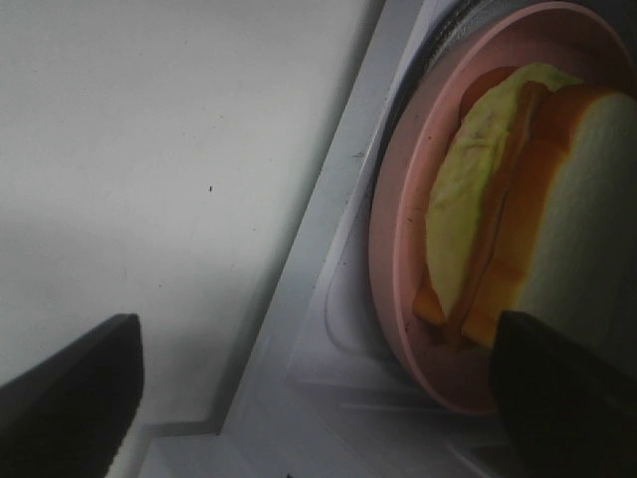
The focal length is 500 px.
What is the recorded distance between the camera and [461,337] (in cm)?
25.9

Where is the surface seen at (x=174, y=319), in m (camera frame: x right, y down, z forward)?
(-0.071, 0.049, 0.246)

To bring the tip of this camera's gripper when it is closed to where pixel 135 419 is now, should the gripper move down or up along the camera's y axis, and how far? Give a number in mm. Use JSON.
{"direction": "down", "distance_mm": 66}

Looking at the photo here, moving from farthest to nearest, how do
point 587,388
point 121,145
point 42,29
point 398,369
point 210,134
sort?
point 398,369, point 210,134, point 121,145, point 42,29, point 587,388

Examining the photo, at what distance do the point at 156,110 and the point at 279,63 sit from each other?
6.6cm

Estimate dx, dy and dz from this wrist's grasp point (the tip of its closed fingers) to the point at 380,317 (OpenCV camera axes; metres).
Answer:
(0.029, 0.015, 0.114)

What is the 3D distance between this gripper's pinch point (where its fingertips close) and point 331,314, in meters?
0.123

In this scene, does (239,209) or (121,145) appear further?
(239,209)

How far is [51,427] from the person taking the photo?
8.0 cm

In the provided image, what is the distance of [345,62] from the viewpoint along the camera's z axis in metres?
0.272

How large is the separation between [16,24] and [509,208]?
224 millimetres

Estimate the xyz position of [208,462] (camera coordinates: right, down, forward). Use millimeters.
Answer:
(-49, 108, 223)

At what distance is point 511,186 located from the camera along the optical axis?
245mm

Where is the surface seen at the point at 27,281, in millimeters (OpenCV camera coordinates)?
(-119, 25, 205)

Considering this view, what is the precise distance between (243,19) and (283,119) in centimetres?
5.1

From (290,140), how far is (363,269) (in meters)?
0.078

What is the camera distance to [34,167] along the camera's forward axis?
198 millimetres

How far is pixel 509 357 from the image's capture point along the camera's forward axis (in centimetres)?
11.3

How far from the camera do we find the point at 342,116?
0.252 metres

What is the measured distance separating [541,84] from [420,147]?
9.7 centimetres

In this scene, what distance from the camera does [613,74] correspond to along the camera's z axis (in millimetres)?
281

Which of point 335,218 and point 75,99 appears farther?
point 335,218

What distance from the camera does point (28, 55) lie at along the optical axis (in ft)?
0.623

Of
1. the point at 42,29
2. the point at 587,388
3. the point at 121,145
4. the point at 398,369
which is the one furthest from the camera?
the point at 398,369

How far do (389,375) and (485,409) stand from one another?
52mm

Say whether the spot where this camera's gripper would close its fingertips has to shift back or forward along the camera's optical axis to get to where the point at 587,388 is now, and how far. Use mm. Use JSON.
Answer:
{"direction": "back", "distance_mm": 35}

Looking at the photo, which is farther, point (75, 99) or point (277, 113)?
point (277, 113)
